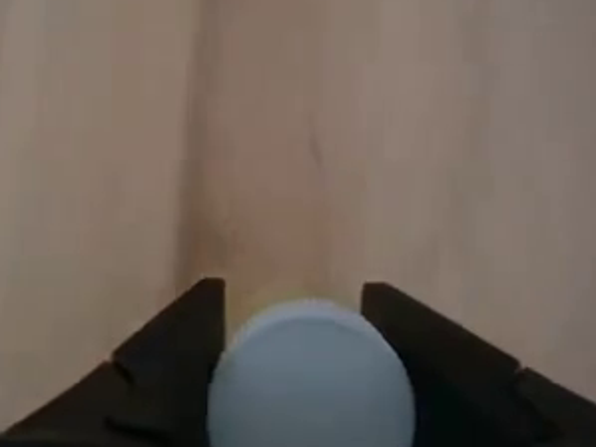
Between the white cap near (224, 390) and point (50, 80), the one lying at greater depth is point (50, 80).
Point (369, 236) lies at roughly 174 mm from the camera.
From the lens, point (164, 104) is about 171 mm away.
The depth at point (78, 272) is 164 mm.
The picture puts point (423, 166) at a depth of 178 mm.
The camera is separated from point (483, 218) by 179 mm.
